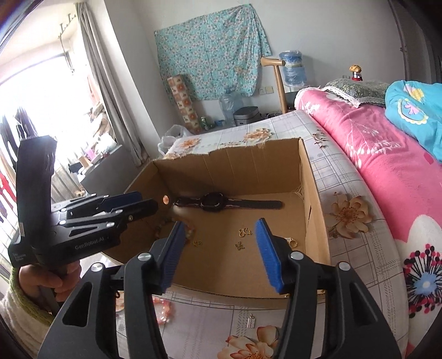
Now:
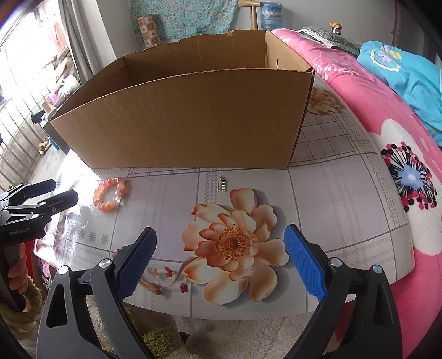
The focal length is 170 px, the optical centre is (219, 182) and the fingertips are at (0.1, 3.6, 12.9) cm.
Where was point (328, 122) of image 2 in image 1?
[356, 248]
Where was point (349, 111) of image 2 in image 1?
[380, 222]
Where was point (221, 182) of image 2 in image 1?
[251, 321]
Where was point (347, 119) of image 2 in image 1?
[376, 239]
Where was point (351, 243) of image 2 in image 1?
out of view
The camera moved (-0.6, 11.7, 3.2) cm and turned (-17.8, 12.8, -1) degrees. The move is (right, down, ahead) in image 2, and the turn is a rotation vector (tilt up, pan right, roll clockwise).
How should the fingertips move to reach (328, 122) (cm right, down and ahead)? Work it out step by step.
Same point in image 1: (356, 248)
Lens distortion: too large to triangulate
Depth ≈ 19.0 cm
Right of the camera ≈ 15.3 cm
Down from the camera ≈ -8.4 cm
Offset = (right, down, depth) - fingertips = (15.3, -8.4, 19.0) - (0.1, 3.6, 12.9) = (15.2, -12.0, 6.1) cm
Between the fingers? no
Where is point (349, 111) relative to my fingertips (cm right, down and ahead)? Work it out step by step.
Same point in image 1: (380, 222)
Lens distortion: too large to triangulate
Depth ≈ 19.2 cm
Right of the camera ≈ 20.6 cm
Down from the camera ≈ -11.2 cm
Offset = (right, down, depth) - fingertips = (20.6, -11.2, 19.2) - (0.1, 3.6, 12.9) = (20.5, -14.8, 6.3) cm
Between the fingers? no
